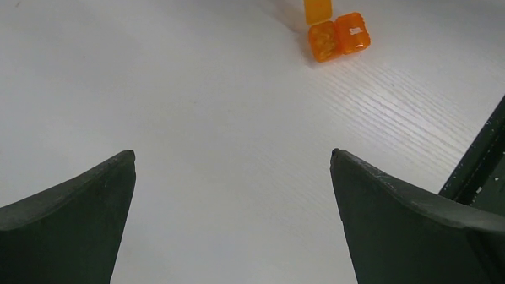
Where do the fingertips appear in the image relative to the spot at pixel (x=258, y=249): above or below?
The fingertips appear above the spot at pixel (x=258, y=249) in the image.
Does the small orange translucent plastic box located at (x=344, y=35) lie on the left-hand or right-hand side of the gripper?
From what I can see, right.
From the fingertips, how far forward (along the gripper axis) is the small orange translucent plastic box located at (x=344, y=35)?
Around 20.3 cm forward.
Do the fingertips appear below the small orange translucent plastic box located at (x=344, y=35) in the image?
Yes.
